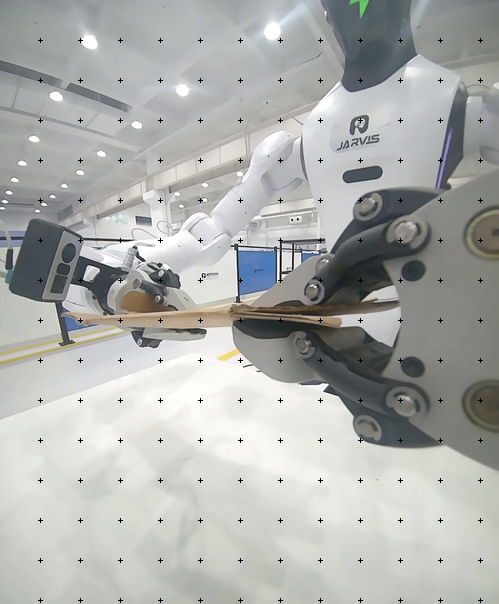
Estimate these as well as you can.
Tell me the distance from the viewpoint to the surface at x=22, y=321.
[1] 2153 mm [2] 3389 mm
1

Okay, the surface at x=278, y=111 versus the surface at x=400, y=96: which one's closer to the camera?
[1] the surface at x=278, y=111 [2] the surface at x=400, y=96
2

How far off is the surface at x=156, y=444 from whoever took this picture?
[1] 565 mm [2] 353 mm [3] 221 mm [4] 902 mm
2

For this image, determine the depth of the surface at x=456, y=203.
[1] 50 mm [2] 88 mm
1

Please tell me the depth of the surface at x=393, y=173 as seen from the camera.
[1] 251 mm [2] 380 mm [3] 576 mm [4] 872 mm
2

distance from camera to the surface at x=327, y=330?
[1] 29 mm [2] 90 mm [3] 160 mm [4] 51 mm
2

